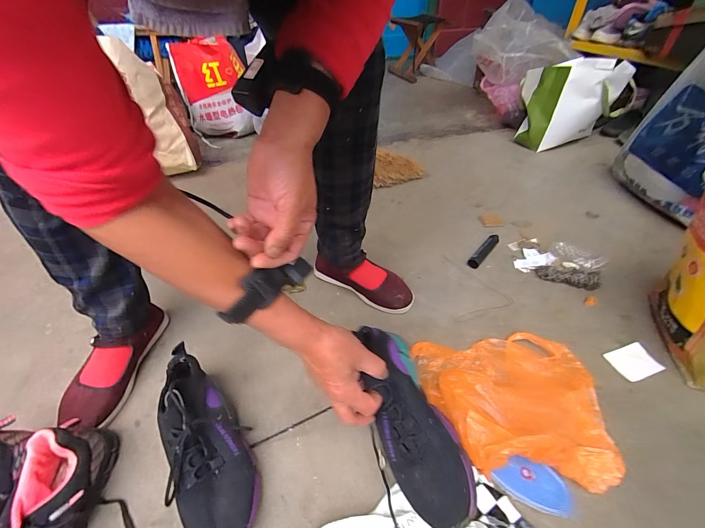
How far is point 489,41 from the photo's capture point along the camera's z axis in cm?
125.7

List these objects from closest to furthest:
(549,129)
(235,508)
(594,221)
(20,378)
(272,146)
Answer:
(272,146)
(235,508)
(20,378)
(594,221)
(549,129)

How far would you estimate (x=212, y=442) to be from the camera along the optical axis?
0.40 metres

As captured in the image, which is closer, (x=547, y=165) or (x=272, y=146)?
(x=272, y=146)

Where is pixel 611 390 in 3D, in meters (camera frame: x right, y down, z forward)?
(0.417, 0.204, 0.495)

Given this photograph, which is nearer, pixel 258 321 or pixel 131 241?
pixel 131 241

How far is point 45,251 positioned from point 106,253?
6.3 cm

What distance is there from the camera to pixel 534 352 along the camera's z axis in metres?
0.53

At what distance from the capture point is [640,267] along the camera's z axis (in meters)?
0.67

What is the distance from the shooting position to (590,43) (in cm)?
129.7

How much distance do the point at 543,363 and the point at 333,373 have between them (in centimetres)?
39.7

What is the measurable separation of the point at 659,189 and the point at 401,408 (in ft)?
3.00

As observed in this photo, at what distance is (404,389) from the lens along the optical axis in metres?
0.36

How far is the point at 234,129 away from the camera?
125.1 cm

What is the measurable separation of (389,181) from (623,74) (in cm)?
84.9

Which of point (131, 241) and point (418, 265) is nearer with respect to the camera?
point (131, 241)

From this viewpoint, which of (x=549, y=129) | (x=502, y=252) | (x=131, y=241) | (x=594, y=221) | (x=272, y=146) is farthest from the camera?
(x=549, y=129)

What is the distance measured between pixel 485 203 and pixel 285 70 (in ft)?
2.45

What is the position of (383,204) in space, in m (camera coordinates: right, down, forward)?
(0.096, -0.182, 0.938)

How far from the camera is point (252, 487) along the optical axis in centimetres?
38.1

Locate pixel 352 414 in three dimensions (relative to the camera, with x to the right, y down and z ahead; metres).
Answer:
(0.000, 0.173, 0.353)

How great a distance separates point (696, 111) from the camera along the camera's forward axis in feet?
2.36

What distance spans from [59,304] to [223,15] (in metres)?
0.65
